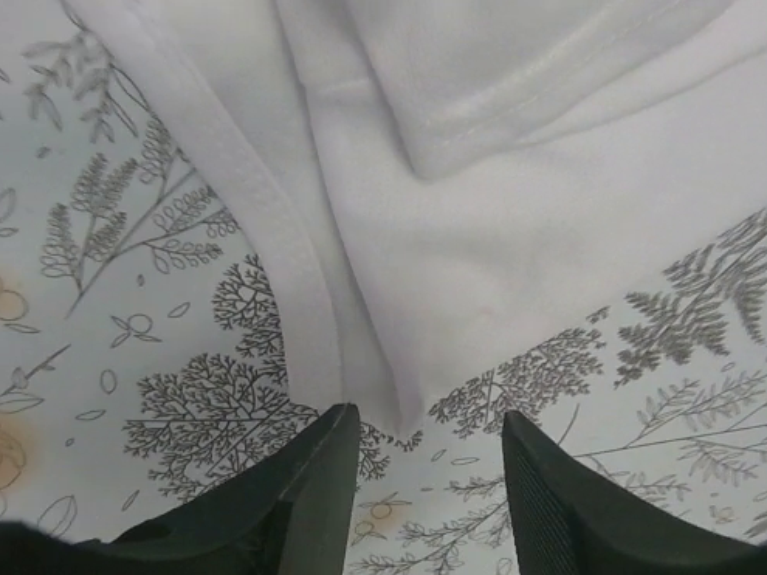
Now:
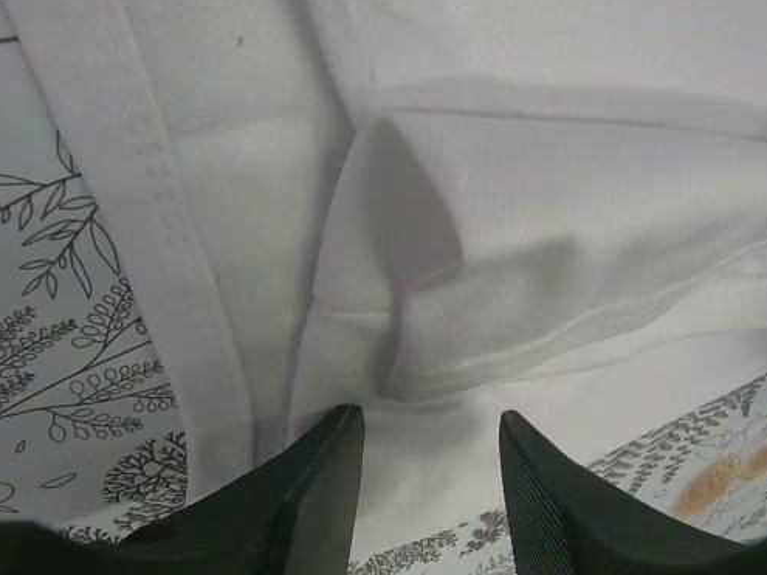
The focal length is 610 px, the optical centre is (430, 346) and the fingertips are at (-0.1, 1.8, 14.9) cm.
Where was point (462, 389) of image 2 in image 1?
[488, 154]
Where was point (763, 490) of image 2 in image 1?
out of view
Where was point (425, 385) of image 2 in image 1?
[432, 142]
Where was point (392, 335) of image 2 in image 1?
[382, 101]
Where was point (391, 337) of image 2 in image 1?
[382, 104]
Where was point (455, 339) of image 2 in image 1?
[423, 66]
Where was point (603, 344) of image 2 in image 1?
[665, 63]
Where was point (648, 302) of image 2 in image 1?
out of view
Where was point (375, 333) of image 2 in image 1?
[369, 105]
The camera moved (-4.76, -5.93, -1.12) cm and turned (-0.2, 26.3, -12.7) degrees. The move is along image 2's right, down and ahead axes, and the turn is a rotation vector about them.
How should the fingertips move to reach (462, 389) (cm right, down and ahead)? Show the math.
In image 1: (488, 154)
Lens distortion: small
With the camera's turn undone = (488, 154) rotated by (0.2, -26.3, 12.7) degrees = (245, 128)
Disparity in y = 128 − 389 = -261 px
Pixels from centre = 128 − 346 = -218 px
Depth = (focal length × move down − pixels from centre × move ahead) ÷ disparity = (610 × (-5.93) − (-218) × (-1.12)) ÷ (-261) = (-3617.3 − 244.16) ÷ (-261) = -3861.46 ÷ (-261) = 14.8 cm
Right of the camera = (x − centre x) × depth ÷ focal length = (462 − 430) × 14.8 ÷ 610 = 0.8 cm
Down from the camera = (y − centre y) × depth ÷ focal length = (389 − 346) × 14.8 ÷ 610 = 1.0 cm
From the fingertips = (right, down, depth) − fingertips = (0.8, 1.0, 14.8) − (-0.1, 1.8, 14.9) = (0.9, -0.8, -0.1) cm
Would the fingertips close on that exact spot? yes
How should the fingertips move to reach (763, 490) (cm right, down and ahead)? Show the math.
In image 1: out of view, so can't triangulate
Depth by eye ≈ 32.5 cm
Right of the camera ≈ 17.9 cm
Down from the camera ≈ 7.8 cm
From the fingertips = (right, down, depth) − fingertips = (17.9, 7.8, 32.5) − (-0.1, 1.8, 14.9) = (18.0, 6.0, 17.6) cm
Would the fingertips close on that exact spot? no
